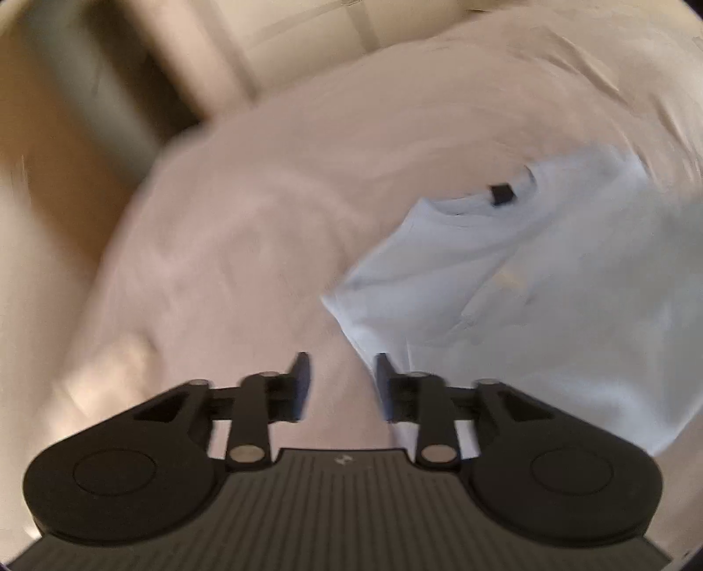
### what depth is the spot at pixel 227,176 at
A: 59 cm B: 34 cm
A

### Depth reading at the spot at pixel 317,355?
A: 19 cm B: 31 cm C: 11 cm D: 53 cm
B

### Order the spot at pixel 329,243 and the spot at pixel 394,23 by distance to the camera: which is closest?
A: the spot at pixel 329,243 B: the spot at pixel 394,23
A

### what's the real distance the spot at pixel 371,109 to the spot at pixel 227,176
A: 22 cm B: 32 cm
B

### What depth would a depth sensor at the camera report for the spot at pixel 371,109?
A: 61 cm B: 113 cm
A

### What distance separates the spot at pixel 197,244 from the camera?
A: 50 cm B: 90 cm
A

